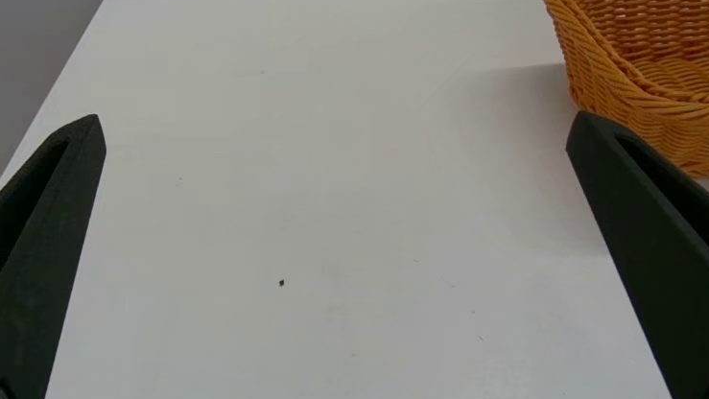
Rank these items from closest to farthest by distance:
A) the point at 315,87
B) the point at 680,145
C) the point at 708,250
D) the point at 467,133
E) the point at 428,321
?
the point at 708,250 → the point at 428,321 → the point at 680,145 → the point at 467,133 → the point at 315,87

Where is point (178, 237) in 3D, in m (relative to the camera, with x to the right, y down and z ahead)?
(-0.115, 0.025, 0.397)

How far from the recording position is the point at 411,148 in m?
0.454

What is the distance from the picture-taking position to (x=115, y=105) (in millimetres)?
502

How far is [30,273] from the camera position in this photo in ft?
0.264

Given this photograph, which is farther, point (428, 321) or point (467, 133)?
point (467, 133)

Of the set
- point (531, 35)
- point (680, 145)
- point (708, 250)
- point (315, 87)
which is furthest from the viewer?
point (531, 35)

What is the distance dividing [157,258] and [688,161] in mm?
334

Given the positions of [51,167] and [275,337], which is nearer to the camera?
[51,167]

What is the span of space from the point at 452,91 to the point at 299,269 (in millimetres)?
215

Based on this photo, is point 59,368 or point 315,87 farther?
point 315,87

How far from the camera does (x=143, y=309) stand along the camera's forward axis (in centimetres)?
35.6

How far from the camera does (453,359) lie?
333 mm

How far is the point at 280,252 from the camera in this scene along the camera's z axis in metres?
0.386

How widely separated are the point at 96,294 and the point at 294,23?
33.7cm

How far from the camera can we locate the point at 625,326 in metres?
0.346

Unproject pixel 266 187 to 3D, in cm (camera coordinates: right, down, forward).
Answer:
(-6.2, -0.9, 42.9)

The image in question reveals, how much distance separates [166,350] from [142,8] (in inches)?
16.71

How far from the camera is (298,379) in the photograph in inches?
12.78

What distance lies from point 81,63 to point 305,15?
221mm

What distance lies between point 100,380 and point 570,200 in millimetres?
304

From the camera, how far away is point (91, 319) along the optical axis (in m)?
0.353

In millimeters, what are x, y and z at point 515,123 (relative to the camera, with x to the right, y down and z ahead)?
(120, -58, 474)
